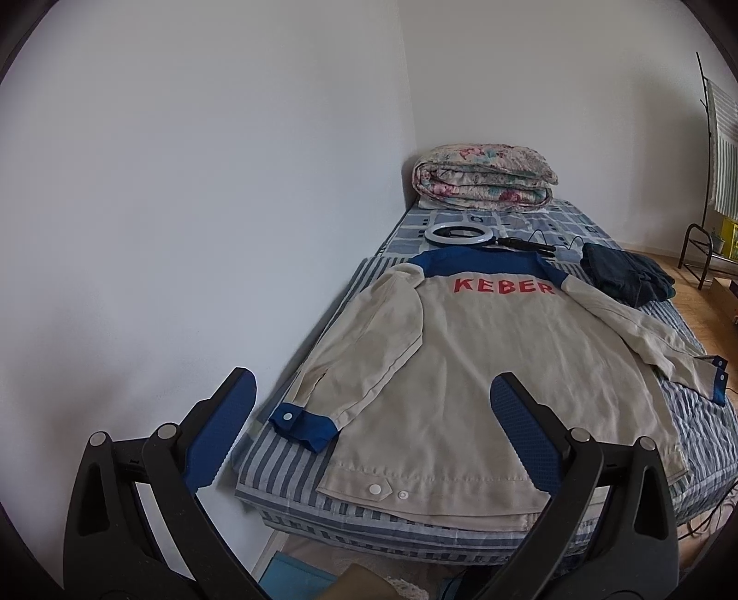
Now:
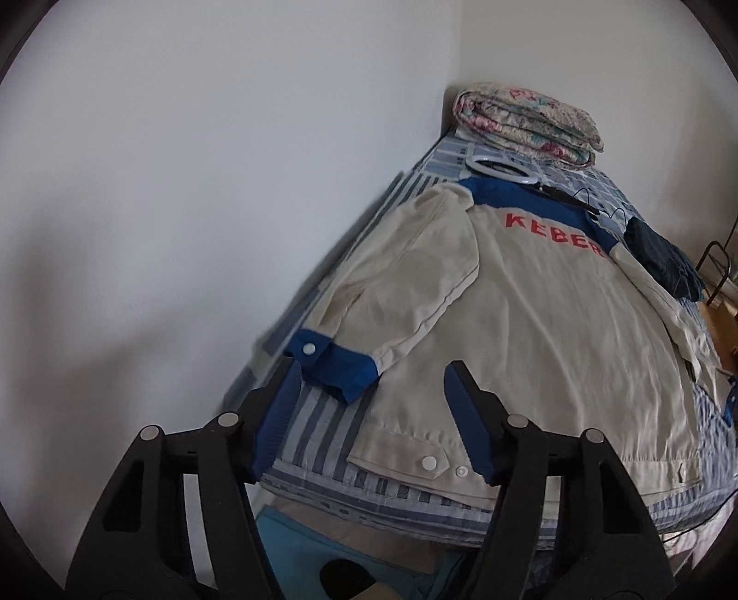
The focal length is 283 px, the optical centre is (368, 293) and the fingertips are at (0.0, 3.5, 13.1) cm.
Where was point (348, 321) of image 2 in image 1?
[315, 394]
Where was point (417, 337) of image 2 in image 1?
[366, 400]
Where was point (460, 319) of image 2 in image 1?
[403, 382]
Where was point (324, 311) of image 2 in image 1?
[297, 389]
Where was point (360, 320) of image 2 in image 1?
[324, 393]
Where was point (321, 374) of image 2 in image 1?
[296, 433]
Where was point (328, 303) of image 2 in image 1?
[300, 382]
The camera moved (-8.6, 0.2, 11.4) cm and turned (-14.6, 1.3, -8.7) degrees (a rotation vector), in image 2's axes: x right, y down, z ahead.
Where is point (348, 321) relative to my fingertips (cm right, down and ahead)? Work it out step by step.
Match in image 1: (315, 394)
Lens distortion: too large to triangulate
Depth by eye ≈ 34.4 cm
Right of the camera = (x - centre x) · depth / focal length = (348 - 368) · 34.4 / 283 = -2.4 cm
Down from the camera = (y - centre y) · depth / focal length = (321 - 293) · 34.4 / 283 = 3.4 cm
Offset = (right, down, depth) - fingertips = (-2.4, 3.4, 34.4) - (0.0, 3.5, 13.1) = (-2.4, -0.1, 21.3) cm
If I closed now, would that point be between the fingertips? no
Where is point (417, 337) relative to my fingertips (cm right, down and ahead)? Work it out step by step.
Match in image 1: (366, 400)
Lens distortion: small
Corrected for the turn = (366, 400) rotated by (14.6, -1.3, 8.7) degrees = (350, 322)
Parallax in x = 350 - 417 = -67 px
Pixels from centre = 350 - 368 = -18 px
Depth = (focal length · move right - pixels from centre · move ahead) / parallax = (283 · (-8.6) - (-18) · 11.4) / (-67) = (-2433.8 - (-205.2)) / (-67) = -2228.6 / (-67) = 33.3 cm
Right of the camera = (x - centre x) · depth / focal length = (417 - 368) · 33.3 / 283 = 5.8 cm
Down from the camera = (y - centre y) · depth / focal length = (337 - 293) · 33.3 / 283 = 5.2 cm
Offset = (right, down, depth) - fingertips = (5.8, 5.2, 33.3) - (0.0, 3.5, 13.1) = (5.8, 1.7, 20.2) cm
If I closed now, would that point be between the fingertips? no
